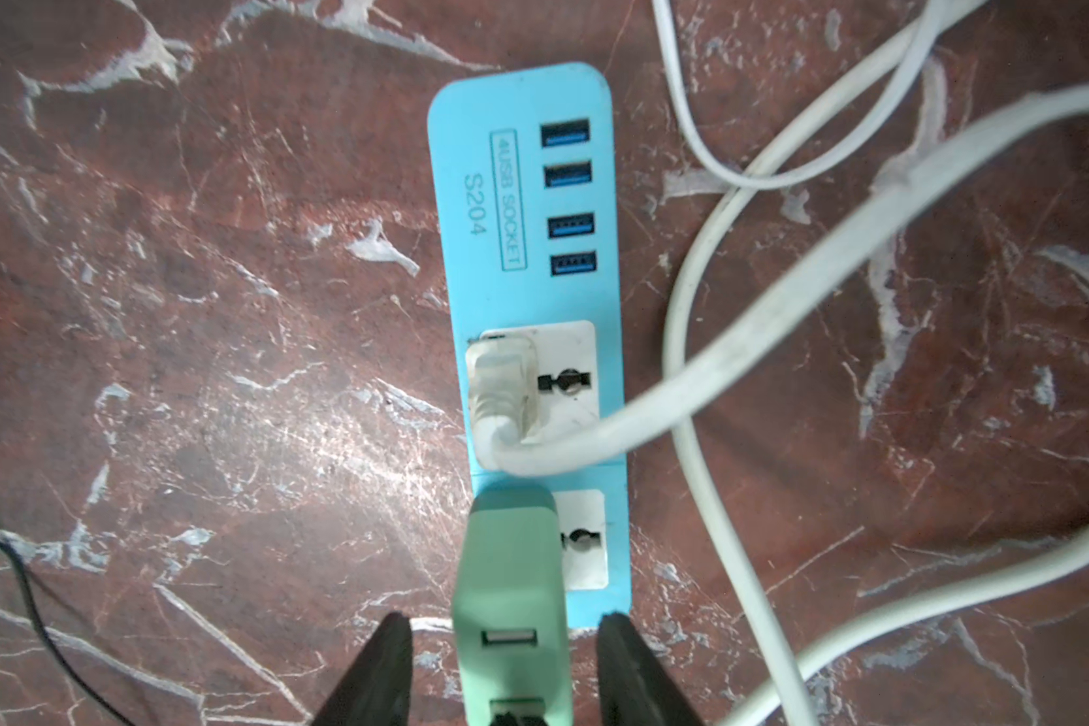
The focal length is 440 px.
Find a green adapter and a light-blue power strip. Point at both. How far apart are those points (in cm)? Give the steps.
Green adapter: pixel (511, 593), depth ≈ 9.8 cm
Light-blue power strip: pixel (520, 131), depth ≈ 11.7 cm
Gap across the image ≈ 10.6 cm
Depth gap = 11.7 - 9.8 = 1.9 cm
Distance = √(gap across the image² + depth gap²) = √(10.6² + 1.9²) = 10.8 cm
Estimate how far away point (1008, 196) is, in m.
0.139
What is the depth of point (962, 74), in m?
0.132
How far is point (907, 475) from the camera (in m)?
0.162
